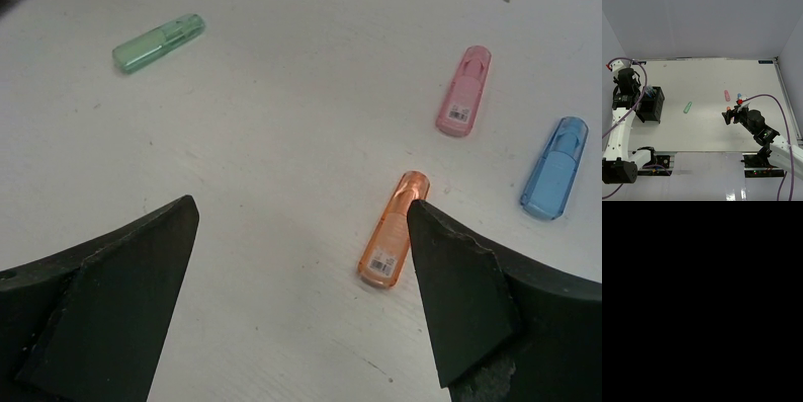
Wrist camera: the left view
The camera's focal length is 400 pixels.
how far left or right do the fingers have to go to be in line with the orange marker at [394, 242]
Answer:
56 mm to the right
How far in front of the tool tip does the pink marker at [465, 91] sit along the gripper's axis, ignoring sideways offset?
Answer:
157 mm
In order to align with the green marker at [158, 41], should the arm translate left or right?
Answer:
Left
